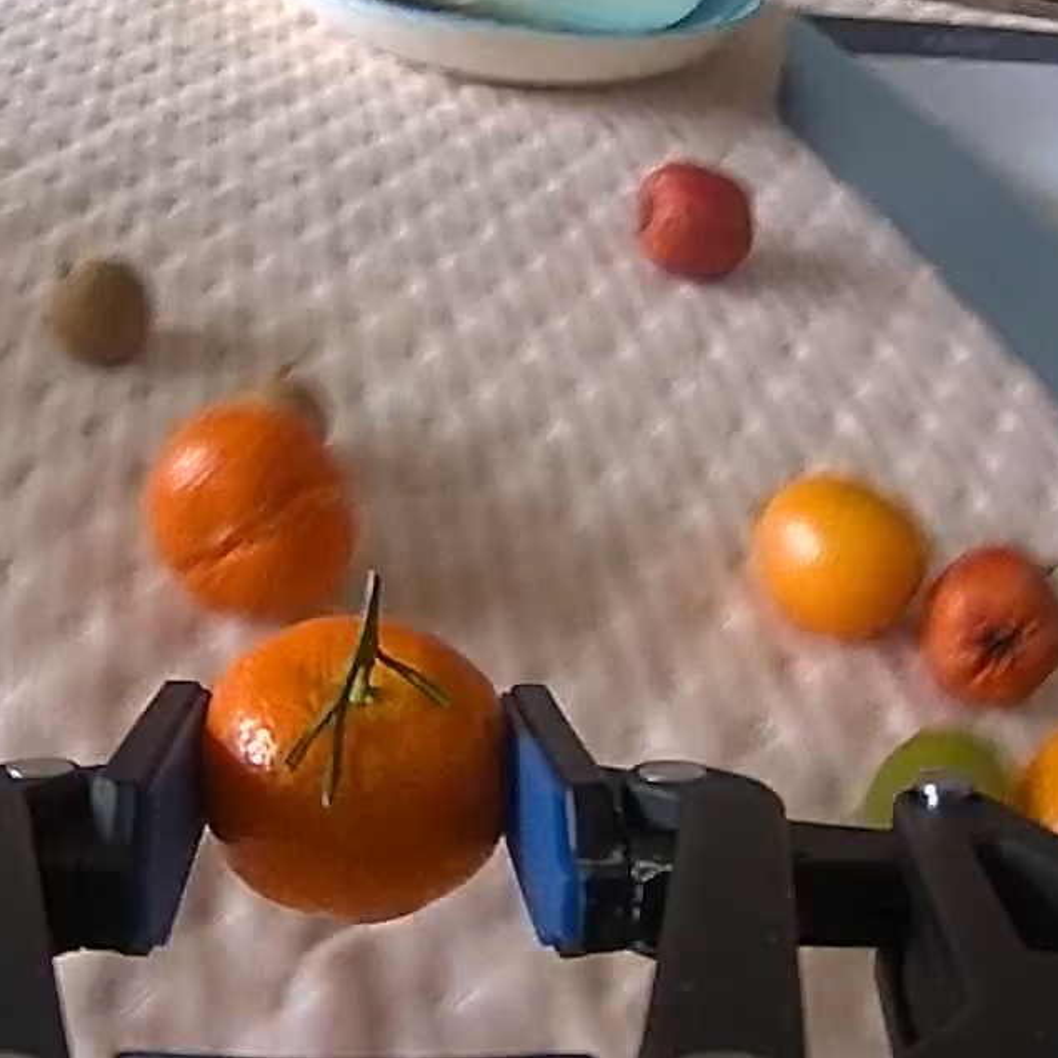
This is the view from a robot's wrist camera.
Prompt: For a two-finger grasp, how wide is the stemmed orange?
1) 1.9 centimeters 2) 3.5 centimeters 3) 6.6 centimeters
Response: 2

